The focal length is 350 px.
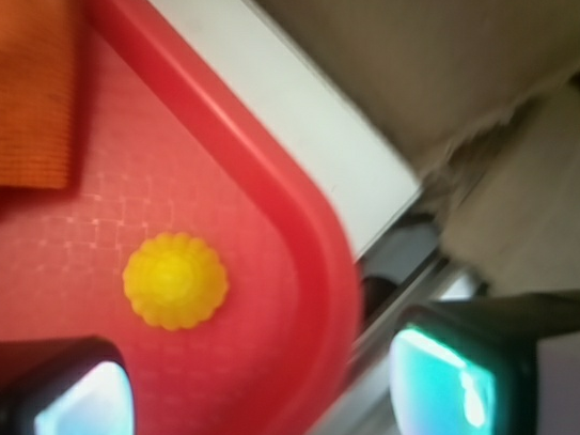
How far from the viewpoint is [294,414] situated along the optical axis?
0.342ft

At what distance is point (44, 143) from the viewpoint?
9.8 centimetres

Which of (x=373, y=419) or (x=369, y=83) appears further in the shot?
(x=369, y=83)

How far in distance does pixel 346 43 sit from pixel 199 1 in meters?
0.063

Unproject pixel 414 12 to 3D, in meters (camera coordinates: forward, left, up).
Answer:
(0.118, -0.042, 0.069)

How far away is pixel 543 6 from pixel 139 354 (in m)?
0.155

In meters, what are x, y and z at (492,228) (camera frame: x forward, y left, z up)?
(0.136, -0.077, -0.004)

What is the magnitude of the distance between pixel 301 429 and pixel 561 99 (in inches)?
6.78

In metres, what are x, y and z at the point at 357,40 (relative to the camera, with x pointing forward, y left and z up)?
(0.144, -0.027, 0.072)

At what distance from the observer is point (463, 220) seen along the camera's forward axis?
0.447 ft

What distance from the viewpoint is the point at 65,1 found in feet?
0.335

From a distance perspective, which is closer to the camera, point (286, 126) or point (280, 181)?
point (280, 181)

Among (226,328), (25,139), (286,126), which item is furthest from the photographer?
(286,126)

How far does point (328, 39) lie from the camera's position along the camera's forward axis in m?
0.152

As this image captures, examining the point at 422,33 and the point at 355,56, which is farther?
the point at 355,56

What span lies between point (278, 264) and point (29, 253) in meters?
0.084

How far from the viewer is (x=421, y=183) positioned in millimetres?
152

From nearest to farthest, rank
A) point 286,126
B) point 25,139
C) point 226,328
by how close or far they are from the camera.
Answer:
1. point 25,139
2. point 226,328
3. point 286,126

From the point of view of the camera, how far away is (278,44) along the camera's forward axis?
5.81 inches

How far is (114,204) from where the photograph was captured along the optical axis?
117 millimetres

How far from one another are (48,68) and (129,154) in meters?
0.036

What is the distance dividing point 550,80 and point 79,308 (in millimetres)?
160

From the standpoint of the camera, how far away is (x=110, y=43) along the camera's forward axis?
0.124 meters
